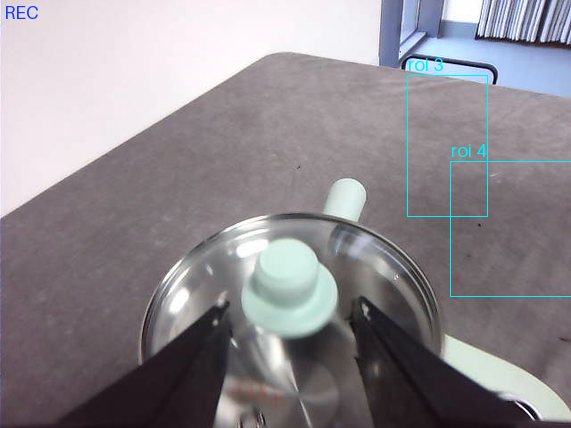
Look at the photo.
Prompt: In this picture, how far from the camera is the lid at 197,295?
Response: 0.251 meters.

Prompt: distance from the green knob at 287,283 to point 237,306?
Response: 0.088 meters.

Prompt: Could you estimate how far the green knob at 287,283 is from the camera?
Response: 0.187 meters.

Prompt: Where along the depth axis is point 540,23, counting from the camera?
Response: 2.719 meters.

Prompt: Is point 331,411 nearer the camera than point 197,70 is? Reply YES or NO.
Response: YES.

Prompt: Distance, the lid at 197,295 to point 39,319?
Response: 0.251 meters.

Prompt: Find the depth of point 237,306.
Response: 0.263 meters.

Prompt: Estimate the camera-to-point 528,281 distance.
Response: 0.401 meters.

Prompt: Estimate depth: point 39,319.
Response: 0.404 meters.

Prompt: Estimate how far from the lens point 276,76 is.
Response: 0.813 meters.

